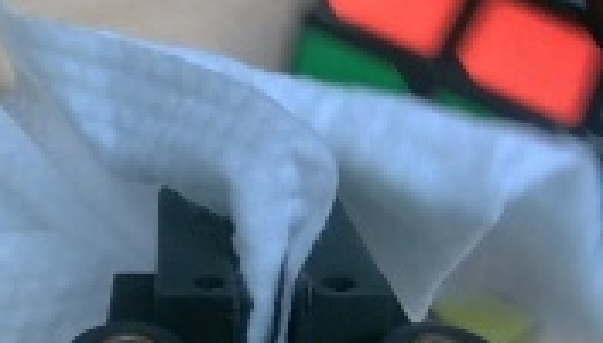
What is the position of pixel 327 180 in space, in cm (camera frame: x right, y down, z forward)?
(0.2, 0.1, 8.2)

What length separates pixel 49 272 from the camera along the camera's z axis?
0.350ft

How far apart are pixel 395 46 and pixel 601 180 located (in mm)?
29

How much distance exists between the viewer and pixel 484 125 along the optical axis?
3.42 inches

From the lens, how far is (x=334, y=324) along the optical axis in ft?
0.238

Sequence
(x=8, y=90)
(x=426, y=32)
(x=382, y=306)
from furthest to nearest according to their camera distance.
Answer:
(x=8, y=90) → (x=426, y=32) → (x=382, y=306)

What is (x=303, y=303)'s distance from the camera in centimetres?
7.3

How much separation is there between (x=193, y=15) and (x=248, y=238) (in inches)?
3.88

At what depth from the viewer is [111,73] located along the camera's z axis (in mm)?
95

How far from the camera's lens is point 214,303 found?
0.073m

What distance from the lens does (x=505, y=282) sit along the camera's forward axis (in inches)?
3.61

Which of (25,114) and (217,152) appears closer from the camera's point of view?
(217,152)

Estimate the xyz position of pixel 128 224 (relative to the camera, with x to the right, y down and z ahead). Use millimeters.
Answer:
(-24, 7, 101)

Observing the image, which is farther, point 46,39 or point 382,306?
point 46,39

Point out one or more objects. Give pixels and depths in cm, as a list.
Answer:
- multicoloured plastic puzzle cube (505, 39): 10.1 cm
- crumpled white paper wipe (131, 193): 9.8 cm

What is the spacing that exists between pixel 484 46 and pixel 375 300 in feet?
0.136

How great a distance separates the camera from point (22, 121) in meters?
0.118
